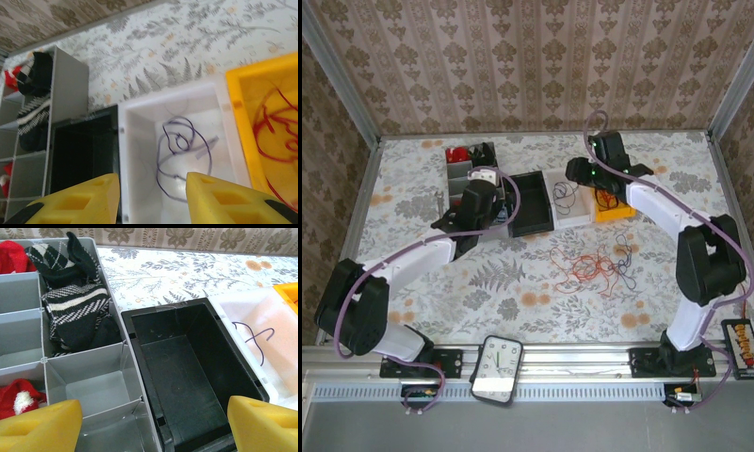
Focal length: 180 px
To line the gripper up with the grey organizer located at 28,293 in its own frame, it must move 2.4 centimetres up.
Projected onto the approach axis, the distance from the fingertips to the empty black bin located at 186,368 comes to 15.6 centimetres.
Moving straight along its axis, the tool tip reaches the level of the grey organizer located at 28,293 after 16.9 centimetres.
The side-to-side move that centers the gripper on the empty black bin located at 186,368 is 5.1 centimetres right.
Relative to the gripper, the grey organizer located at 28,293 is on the left.
